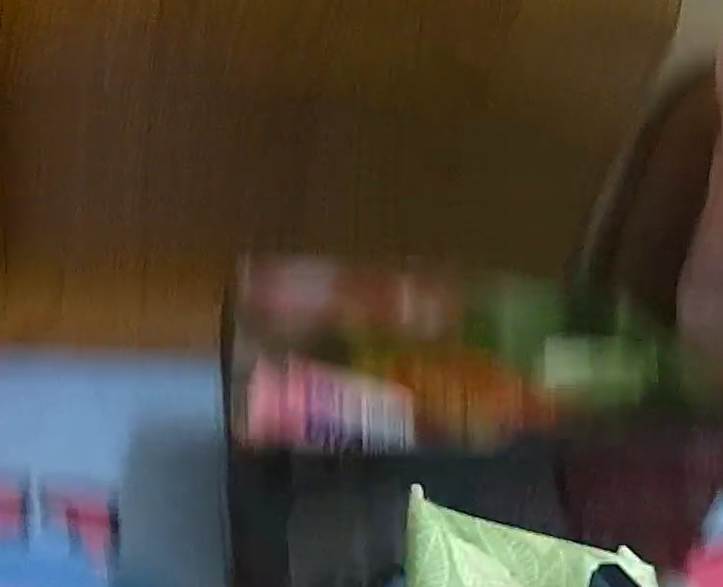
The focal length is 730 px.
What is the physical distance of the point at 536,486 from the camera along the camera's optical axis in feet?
0.792

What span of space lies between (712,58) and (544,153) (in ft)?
0.419

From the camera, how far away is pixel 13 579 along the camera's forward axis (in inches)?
9.47

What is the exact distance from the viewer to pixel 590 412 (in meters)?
0.244

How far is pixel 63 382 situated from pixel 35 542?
0.116 meters

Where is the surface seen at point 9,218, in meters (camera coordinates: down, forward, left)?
(-0.048, 0.373, 0.198)

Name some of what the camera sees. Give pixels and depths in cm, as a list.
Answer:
- blue cartoon tablecloth (34,427): 32.3 cm
- dark open box (318,525): 23.2 cm

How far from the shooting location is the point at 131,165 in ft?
1.228

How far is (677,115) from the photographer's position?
0.412 metres

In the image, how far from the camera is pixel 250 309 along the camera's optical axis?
0.321m

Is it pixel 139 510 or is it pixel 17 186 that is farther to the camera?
pixel 17 186

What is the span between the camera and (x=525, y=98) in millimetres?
383

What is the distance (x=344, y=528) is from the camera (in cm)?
23.4

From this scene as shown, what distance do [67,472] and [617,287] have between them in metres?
0.344

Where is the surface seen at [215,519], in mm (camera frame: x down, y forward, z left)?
(90, 287, 63)

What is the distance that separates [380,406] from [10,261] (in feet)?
0.847

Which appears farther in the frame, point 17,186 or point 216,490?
point 17,186

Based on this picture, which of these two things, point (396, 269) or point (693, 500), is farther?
point (396, 269)
